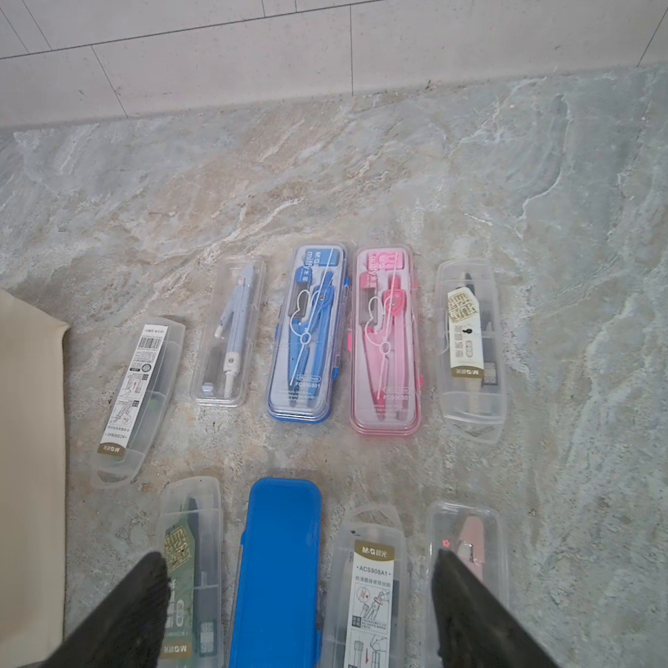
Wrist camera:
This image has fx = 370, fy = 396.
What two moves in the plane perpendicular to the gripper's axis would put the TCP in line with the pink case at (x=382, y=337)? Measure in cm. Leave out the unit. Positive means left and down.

-6.6, 3.7

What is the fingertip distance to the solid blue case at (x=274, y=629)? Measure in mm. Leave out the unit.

175

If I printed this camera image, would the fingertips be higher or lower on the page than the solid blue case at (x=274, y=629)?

higher

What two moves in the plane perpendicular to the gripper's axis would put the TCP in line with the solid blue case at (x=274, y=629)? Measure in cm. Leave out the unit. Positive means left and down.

1.4, 15.9

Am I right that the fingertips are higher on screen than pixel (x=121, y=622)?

yes

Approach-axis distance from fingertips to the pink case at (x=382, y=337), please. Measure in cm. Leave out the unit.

20.7

